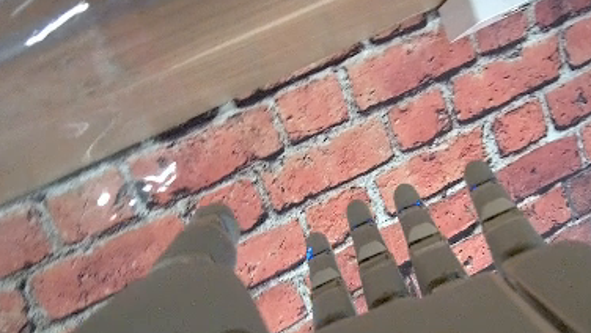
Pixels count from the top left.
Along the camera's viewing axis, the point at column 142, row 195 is forty-five centimetres out.
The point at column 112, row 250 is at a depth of forty-five centimetres.
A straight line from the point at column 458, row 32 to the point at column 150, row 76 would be thirty-six centimetres long.
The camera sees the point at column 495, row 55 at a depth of forty-nine centimetres.
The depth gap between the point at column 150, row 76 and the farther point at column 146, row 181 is seventeen centimetres.
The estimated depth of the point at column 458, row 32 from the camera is forty-four centimetres.
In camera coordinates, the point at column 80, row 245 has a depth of forty-five centimetres.
